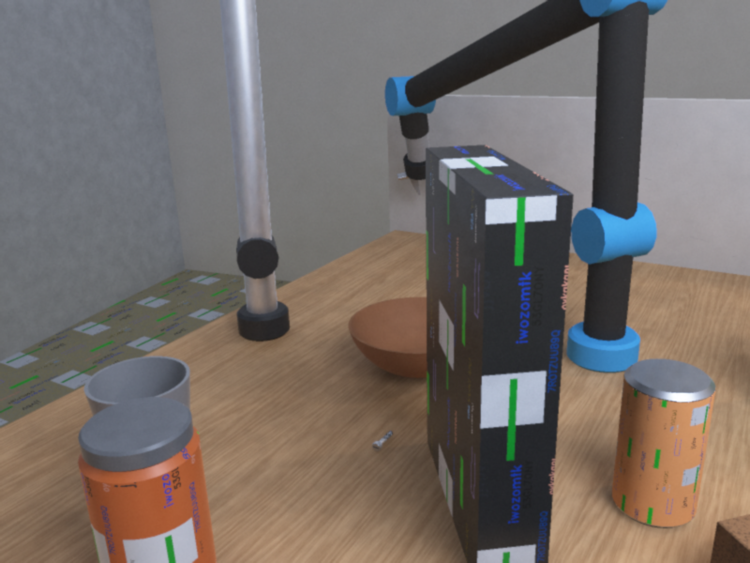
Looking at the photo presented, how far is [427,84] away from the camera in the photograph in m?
1.043

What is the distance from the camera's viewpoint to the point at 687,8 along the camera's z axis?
2.572m

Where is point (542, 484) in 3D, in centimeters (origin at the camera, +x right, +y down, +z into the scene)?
(11.4, 13.9, 46.4)

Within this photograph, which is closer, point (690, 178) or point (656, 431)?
point (656, 431)

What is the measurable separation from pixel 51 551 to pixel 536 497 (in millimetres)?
384

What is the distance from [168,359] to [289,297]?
17.63 inches

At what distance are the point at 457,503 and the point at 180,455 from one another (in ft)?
0.723

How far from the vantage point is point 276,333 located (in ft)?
2.971

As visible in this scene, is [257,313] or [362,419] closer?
[362,419]

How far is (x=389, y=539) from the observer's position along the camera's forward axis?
1.784ft

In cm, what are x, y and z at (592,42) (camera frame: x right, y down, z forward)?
(87.3, -96.0, 273.5)

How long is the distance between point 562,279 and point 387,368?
383 millimetres

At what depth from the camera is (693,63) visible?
8.607ft

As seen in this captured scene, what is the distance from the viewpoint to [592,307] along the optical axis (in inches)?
31.11

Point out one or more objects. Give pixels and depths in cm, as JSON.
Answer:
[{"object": "can", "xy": [662, 441], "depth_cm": 51.6}, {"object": "jar", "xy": [146, 483], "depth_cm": 43.4}]

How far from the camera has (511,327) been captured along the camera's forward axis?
421mm

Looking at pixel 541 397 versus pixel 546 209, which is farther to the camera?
pixel 541 397

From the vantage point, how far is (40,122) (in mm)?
2922
